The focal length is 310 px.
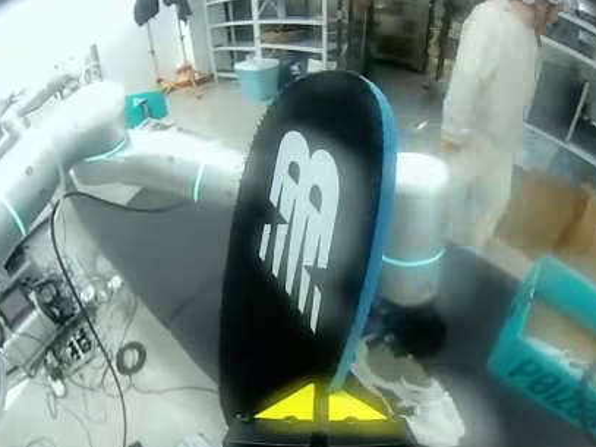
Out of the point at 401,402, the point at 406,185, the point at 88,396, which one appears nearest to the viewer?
the point at 406,185

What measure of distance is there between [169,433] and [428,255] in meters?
1.41

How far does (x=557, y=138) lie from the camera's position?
6.279 ft

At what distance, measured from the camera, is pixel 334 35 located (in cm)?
306.4

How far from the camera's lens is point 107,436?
1.07m

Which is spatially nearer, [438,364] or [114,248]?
[438,364]

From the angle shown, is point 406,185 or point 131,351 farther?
point 131,351

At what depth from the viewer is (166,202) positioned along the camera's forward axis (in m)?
1.07

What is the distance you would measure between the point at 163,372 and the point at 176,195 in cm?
90.9

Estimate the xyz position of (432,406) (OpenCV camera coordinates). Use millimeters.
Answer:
(243, 327, 450)

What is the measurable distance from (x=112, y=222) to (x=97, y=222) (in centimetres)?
9.2

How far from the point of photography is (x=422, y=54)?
4.61 meters

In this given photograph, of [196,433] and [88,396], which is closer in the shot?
[196,433]

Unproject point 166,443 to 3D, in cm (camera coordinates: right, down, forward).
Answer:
(-64.2, 96.6, 106.2)

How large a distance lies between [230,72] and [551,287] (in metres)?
5.23

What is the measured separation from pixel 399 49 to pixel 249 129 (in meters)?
3.55

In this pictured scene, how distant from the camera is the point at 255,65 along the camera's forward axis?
3.62 m

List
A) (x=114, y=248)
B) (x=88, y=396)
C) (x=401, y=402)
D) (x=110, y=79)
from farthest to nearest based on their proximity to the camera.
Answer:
(x=110, y=79)
(x=88, y=396)
(x=114, y=248)
(x=401, y=402)

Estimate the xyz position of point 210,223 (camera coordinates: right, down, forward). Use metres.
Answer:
(-0.281, -0.005, 0.965)

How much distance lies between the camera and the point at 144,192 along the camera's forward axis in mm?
1145

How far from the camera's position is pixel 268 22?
11.249 ft

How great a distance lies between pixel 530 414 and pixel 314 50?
379.4 centimetres

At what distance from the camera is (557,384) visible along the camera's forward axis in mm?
399
